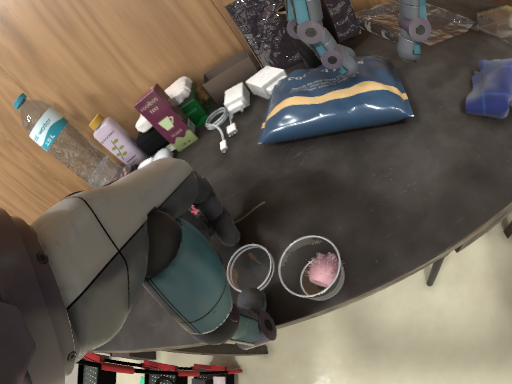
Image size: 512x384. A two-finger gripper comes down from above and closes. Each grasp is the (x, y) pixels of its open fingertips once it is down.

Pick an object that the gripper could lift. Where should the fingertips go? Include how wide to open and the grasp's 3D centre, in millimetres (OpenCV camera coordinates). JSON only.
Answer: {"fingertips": [[288, 306], [349, 243]], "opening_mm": 65, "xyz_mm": [46, 61, 164]}

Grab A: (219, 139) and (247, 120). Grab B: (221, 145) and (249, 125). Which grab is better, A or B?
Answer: A

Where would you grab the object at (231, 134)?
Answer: [[222, 137], [243, 125]]

